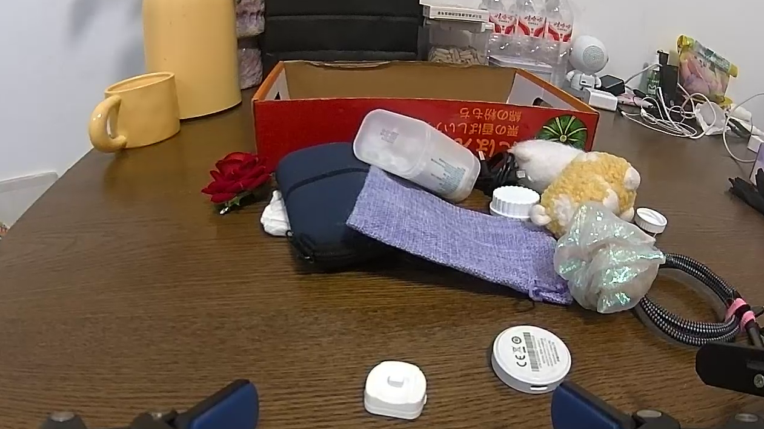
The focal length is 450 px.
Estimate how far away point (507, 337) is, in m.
0.226
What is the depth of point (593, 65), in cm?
77.3
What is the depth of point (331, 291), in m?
0.264
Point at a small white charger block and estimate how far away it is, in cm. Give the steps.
Pixel: (393, 384)
Edges: (365, 384), (426, 394)
Size in pixels = √((426 − 365)² + (394 − 384)²) = 62 px
Actual size ≈ 2.7 cm
Distance from the camera = focal length × actual size / size in pixels = 450 × 2.7 / 62 = 19.6 cm
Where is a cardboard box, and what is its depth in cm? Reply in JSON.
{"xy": [488, 108], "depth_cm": 37.9}
